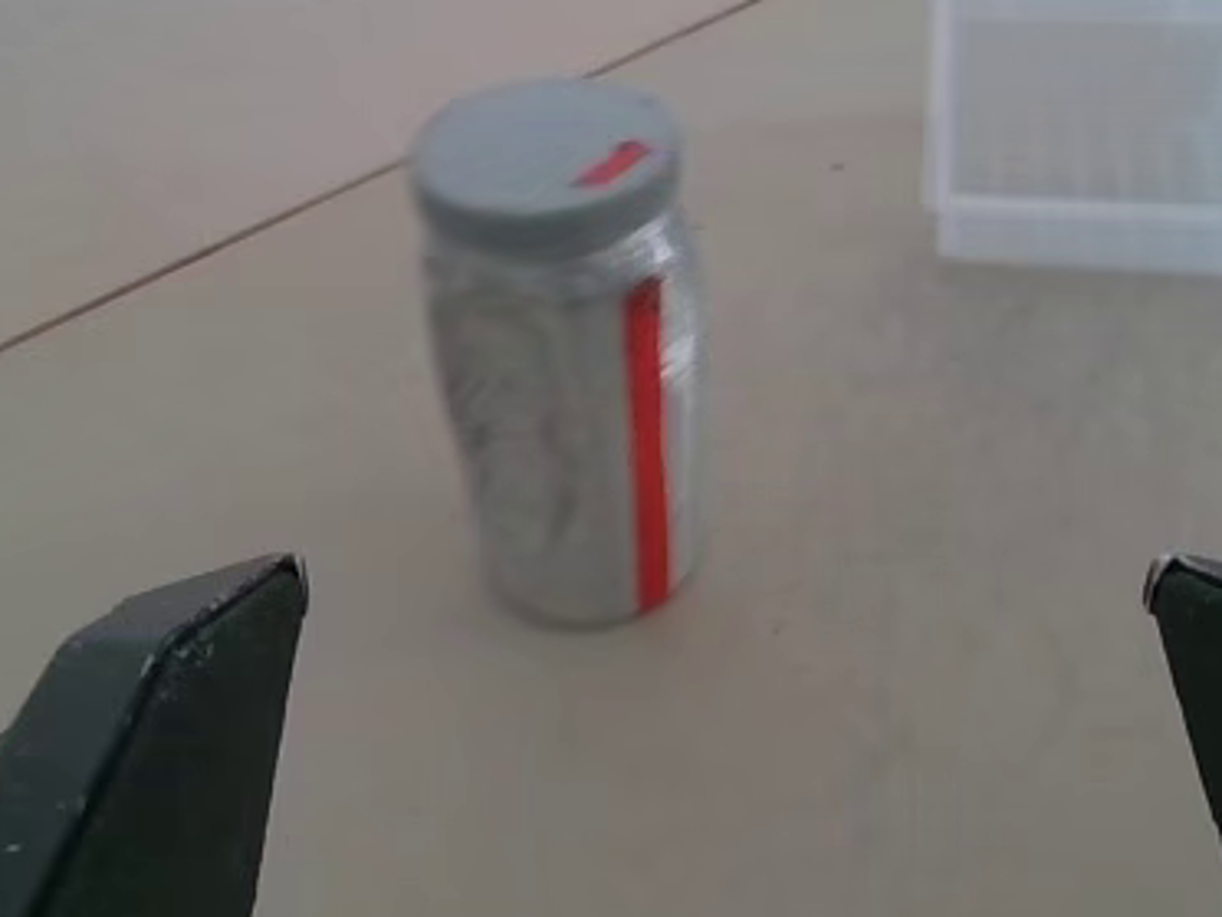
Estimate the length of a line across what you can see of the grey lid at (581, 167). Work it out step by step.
Real size ≈ 4.8 cm
Opposite edges: (412, 167), (678, 167)
Apparent size = 678 − 412 = 266 px
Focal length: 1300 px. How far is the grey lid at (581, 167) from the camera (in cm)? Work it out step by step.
Depth = focal length × real size ÷ apparent size = 1300 × 4.8 ÷ 266 = 23.5 cm
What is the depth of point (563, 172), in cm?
22.9
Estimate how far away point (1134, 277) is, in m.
0.35
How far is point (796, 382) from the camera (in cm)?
33.2
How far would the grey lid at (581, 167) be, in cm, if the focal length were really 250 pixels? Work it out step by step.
Depth = focal length × real size ÷ apparent size = 250 × 4.8 ÷ 266 = 4.5 cm
